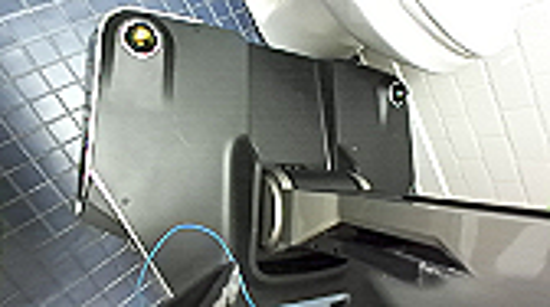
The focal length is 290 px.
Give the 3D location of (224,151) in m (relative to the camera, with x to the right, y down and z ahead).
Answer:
(-0.077, -0.016, 0.480)

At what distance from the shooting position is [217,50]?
1.662ft

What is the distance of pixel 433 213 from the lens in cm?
23.7

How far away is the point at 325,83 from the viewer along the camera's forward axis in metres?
0.628

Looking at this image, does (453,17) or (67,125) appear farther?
(67,125)

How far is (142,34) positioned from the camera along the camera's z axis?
1.429 ft

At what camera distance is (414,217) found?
25.3cm

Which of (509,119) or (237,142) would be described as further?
(509,119)

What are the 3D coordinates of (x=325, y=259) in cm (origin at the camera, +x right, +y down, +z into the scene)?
(10.3, 18.6, 55.4)

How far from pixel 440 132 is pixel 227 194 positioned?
0.788m

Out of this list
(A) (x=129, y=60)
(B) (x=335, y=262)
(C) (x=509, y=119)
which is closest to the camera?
(A) (x=129, y=60)

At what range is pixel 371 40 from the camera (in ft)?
1.861

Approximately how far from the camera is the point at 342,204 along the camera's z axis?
1.091 ft

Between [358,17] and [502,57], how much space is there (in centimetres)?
43.1

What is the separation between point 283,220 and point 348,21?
15.87 inches

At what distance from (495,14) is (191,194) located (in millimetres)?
639

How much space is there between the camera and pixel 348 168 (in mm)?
595
